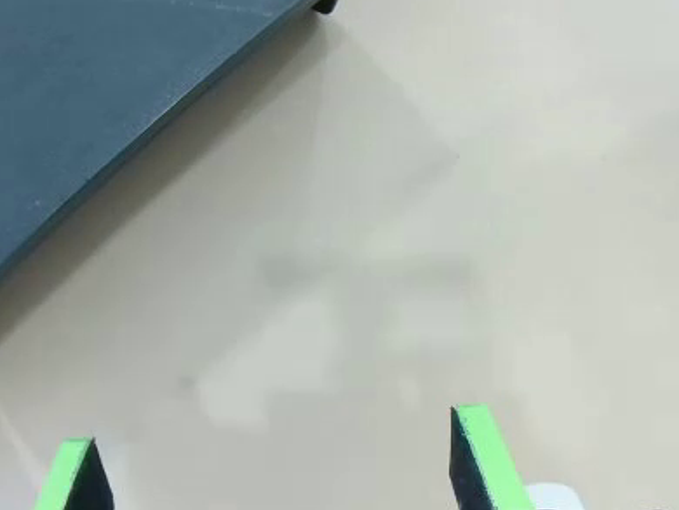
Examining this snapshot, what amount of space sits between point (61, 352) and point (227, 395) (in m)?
0.08

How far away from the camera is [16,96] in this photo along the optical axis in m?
0.19

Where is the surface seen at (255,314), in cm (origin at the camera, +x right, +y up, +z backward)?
(-3.3, -2.3, -24.8)

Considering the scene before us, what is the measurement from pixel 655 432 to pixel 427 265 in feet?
0.39

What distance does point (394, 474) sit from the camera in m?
0.24

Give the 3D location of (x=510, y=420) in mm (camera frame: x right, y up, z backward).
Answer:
(68, -64, -237)

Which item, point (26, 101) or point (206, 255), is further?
point (206, 255)

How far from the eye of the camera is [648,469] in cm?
23.1

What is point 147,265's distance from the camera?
9.91 inches

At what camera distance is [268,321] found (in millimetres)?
247

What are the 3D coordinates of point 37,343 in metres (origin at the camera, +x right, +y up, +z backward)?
(-0.131, -0.039, -0.251)

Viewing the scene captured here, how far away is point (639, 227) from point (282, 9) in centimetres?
16.5

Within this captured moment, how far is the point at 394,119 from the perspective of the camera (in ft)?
0.83

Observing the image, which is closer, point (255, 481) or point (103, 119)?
point (103, 119)

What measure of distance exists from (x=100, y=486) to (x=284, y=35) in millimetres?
198

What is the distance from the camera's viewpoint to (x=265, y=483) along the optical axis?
9.46 inches

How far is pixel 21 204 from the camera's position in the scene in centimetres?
19.0

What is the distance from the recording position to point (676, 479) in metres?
0.23

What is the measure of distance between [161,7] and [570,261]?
17.9cm

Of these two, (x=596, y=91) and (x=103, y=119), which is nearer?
(x=103, y=119)

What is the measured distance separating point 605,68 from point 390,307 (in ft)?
0.45
